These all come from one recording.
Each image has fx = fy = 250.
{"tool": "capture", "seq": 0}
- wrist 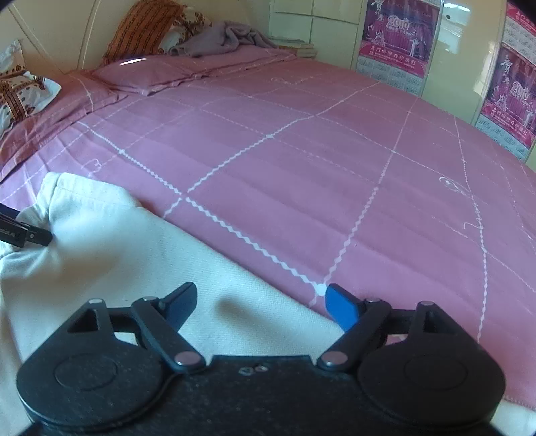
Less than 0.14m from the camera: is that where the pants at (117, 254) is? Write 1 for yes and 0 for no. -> 0
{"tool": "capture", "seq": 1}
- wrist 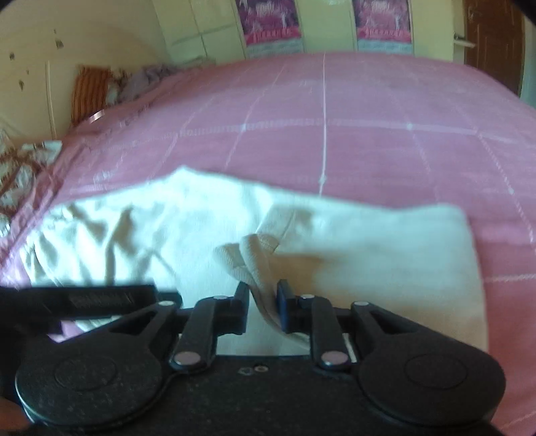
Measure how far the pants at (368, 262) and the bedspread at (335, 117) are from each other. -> roughly 0.299m
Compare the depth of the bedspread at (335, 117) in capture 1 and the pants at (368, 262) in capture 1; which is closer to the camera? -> That would be the pants.
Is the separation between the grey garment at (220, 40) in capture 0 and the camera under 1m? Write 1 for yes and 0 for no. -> 1
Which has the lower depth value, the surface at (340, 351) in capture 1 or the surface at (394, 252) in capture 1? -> The closer one is the surface at (340, 351) in capture 1.
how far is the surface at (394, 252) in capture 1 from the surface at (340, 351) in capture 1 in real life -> Roughly 0.181m.
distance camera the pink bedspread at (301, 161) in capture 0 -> Maybe 0.278m.
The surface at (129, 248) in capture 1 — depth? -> The surface at (129, 248) in capture 1 sits about 0.282m away.
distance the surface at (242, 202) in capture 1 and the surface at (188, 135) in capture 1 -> I'd say 0.282m.
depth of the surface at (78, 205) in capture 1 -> About 0.376m from the camera.
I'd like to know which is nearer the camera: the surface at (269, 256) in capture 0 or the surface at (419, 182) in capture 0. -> The nearer one is the surface at (269, 256) in capture 0.
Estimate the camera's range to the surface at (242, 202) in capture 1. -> The surface at (242, 202) in capture 1 sits about 0.291m away.
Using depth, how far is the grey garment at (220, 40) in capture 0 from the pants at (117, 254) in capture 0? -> Approximately 0.840m.
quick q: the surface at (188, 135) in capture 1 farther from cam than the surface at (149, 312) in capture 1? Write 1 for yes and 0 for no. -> 1
